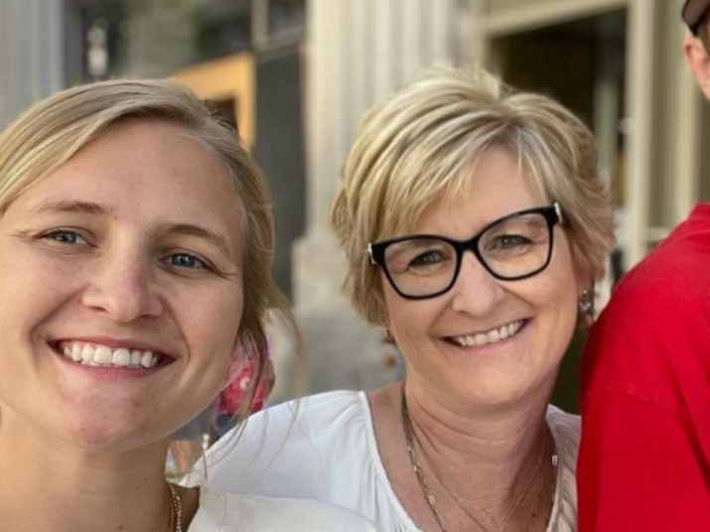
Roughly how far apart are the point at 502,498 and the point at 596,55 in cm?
498

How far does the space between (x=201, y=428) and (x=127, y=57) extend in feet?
29.5

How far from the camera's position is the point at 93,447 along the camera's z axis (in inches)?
48.3

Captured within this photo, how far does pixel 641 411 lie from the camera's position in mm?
1408

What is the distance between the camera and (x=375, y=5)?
6691 mm

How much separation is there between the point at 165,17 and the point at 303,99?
2.95 m

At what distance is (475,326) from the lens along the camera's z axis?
1651 millimetres

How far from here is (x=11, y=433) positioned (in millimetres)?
1301

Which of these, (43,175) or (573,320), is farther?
(573,320)

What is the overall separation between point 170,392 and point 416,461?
591mm

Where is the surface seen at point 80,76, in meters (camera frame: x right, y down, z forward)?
(-2.79, -1.93, 11.69)

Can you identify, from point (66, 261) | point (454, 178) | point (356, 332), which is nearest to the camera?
point (66, 261)

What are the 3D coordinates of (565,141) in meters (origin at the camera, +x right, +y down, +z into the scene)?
(0.33, -0.20, 1.76)

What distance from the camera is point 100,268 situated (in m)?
1.24

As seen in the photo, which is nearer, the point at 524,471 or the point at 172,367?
the point at 172,367

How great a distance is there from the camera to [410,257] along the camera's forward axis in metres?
1.70

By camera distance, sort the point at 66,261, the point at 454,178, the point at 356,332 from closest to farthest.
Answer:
the point at 66,261
the point at 454,178
the point at 356,332

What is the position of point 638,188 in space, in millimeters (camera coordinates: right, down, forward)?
(1413, -391, 5490)

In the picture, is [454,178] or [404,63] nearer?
[454,178]

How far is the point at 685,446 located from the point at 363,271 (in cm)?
62

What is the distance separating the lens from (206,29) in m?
9.40

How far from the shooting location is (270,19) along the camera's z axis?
8.38 meters

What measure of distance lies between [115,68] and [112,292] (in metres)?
10.3
